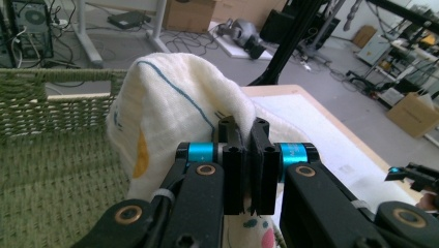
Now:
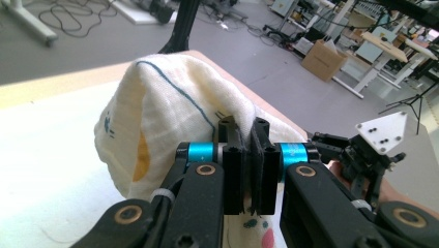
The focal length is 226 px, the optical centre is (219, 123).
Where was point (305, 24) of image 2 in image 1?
[396, 74]
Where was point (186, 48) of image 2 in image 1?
[276, 82]
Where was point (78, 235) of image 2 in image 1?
hidden
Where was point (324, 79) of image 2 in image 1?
[413, 134]
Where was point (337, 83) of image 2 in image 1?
[430, 142]
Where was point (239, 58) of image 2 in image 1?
[319, 98]
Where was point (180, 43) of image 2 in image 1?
[271, 78]
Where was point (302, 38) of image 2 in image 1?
[391, 89]
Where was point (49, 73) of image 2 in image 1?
hidden
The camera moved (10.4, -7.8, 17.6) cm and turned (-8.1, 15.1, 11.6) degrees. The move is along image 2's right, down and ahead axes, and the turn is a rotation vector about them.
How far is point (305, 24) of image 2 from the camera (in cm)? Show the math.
Same point in image 1: (396, 74)
Lens distortion: small
Without the rotation = (396, 74) rotated by (8.1, -15.1, -11.6) degrees = (306, 23)
Disparity in x = 306 − 305 = 1 px, too small to triangulate
Depth by eye ≈ 349.8 cm
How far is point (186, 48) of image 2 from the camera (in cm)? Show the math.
Same point in image 1: (276, 82)
Lens distortion: small
Without the rotation = (276, 82) rotated by (8.1, -15.1, -11.6) degrees = (204, 45)
Disparity in x = 204 − 186 = 18 px
Pixels from centre = 204 − 219 = -15 px
Depth = (focal length × move right − pixels from centre × move ahead) ÷ disparity = (226 × 10.4 − (-15) × 17.6) ÷ 18 = (2350.4 − (-264)) ÷ 18 = 2614.4 ÷ 18 = 145.2 cm
